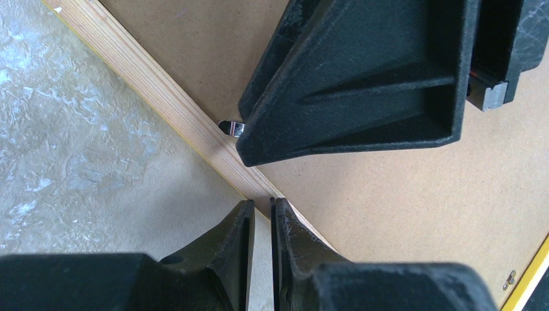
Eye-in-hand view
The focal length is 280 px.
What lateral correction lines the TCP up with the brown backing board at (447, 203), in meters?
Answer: right by 0.149 m
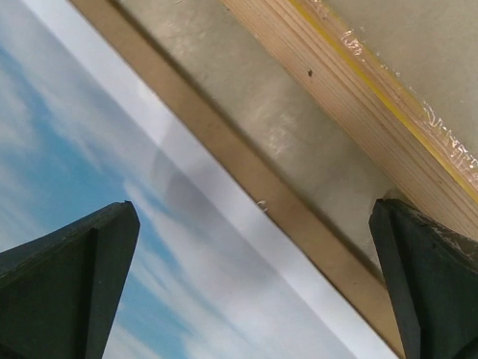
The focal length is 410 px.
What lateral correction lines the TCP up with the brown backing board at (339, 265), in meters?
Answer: right by 0.031 m
